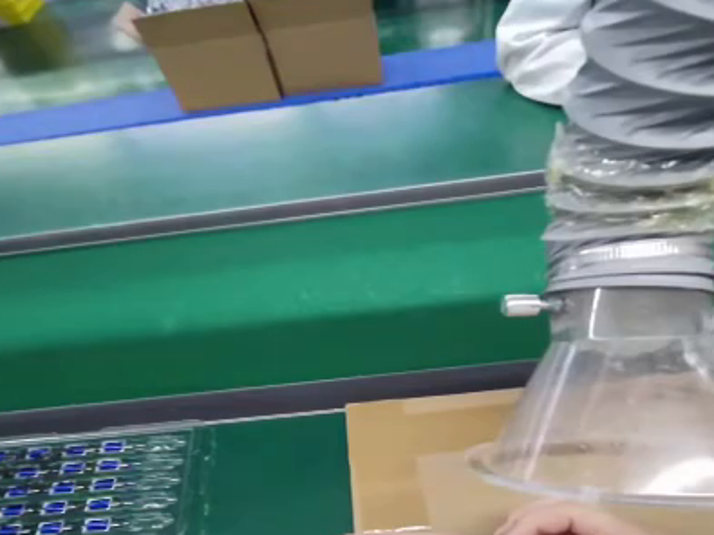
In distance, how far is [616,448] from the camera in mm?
250

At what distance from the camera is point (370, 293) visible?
57.7 centimetres

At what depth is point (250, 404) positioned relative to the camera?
45.3cm

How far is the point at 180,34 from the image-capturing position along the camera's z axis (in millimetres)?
2426

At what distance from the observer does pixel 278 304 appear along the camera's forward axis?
59.9 cm

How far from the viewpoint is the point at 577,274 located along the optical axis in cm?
28.7

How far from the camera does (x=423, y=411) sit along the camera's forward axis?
0.429 m

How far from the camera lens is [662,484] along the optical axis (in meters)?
0.234
